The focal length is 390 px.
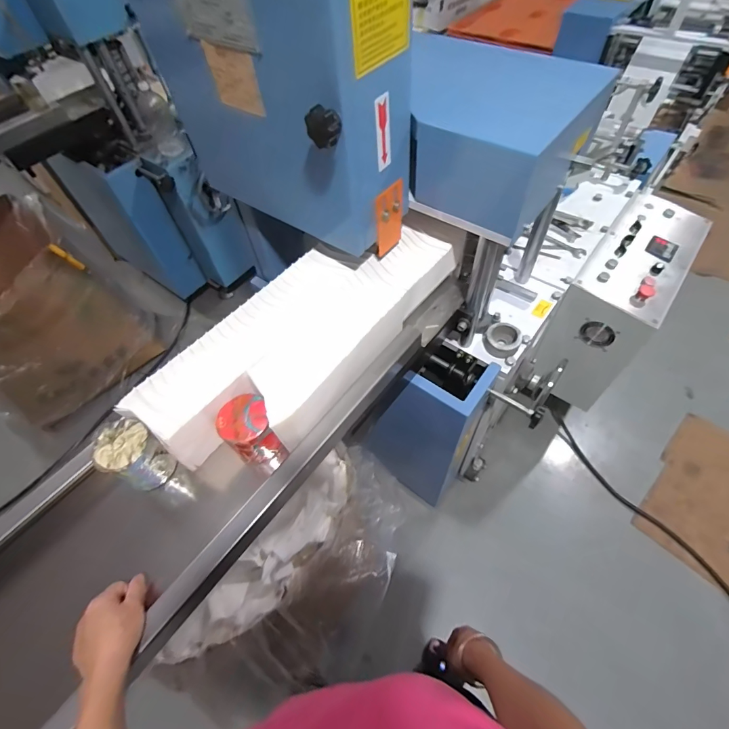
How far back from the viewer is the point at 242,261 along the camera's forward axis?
1.80m

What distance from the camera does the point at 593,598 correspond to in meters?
1.25

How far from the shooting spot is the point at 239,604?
740mm

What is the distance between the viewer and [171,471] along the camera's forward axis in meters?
0.63

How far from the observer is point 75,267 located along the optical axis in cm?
133.3

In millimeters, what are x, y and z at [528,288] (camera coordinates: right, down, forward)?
(419, -193, 997)

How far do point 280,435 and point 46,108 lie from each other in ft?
4.90

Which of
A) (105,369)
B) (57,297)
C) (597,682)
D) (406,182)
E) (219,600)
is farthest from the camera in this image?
(105,369)

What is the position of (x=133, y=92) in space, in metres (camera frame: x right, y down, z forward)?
(-0.818, -0.965, 1.381)

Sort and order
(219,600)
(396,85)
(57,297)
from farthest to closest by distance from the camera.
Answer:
(57,297) → (219,600) → (396,85)

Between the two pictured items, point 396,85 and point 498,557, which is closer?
point 396,85

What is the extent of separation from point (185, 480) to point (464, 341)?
633mm

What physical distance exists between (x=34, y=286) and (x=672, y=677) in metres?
2.24

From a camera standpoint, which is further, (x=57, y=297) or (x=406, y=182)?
(x=57, y=297)

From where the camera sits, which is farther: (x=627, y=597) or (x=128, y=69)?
(x=128, y=69)

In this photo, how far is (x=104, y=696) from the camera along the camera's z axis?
41.1 centimetres

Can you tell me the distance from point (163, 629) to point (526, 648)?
1206 millimetres

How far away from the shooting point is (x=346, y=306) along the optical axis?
2.320 feet

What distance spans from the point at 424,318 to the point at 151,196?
1352 millimetres

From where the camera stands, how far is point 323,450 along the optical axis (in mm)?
621

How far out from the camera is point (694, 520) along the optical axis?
1313 millimetres

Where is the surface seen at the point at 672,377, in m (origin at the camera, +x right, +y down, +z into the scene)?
(1.201, 0.052, 1.519)

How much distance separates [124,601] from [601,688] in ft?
4.46
